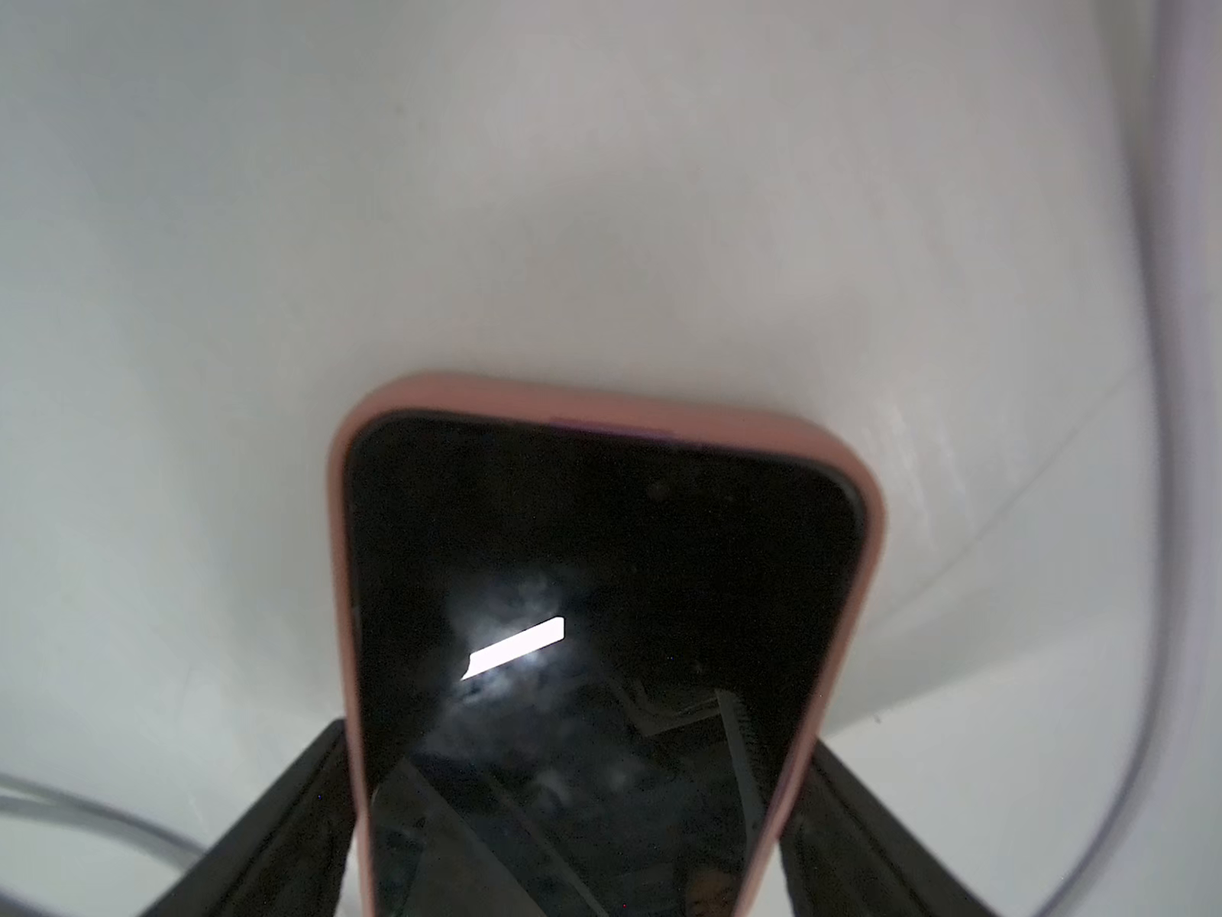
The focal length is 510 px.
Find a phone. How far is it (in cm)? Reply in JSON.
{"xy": [592, 791], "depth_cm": 8.9}
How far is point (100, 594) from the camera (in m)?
0.092
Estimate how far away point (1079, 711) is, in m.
0.091
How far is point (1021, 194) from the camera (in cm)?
6.2
